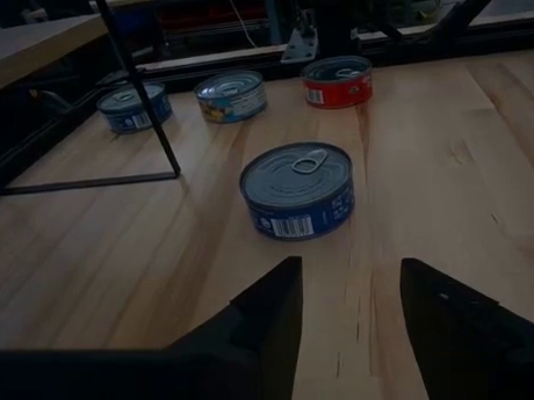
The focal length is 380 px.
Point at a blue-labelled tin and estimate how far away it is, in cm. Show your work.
Pixel: (295, 180)
Edge pixels: (244, 195), (352, 186)
Size in pixels = sqrt((352 - 244)^2 + (195 - 186)^2) = 108 px
Physical size: about 7.7 cm
Depth = focal length * physical size / size in pixels = 380 * 7.7 / 108 = 27.1 cm
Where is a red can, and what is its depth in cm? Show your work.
Pixel: (337, 77)
Edge pixels: (306, 87), (370, 77)
Size in pixels = sqrt((370 - 306)^2 + (87 - 77)^2) = 65 px
Physical size: about 7.3 cm
Depth = focal length * physical size / size in pixels = 380 * 7.3 / 65 = 42.7 cm
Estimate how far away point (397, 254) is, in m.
0.24
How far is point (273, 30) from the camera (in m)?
2.69
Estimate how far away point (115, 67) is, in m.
0.63
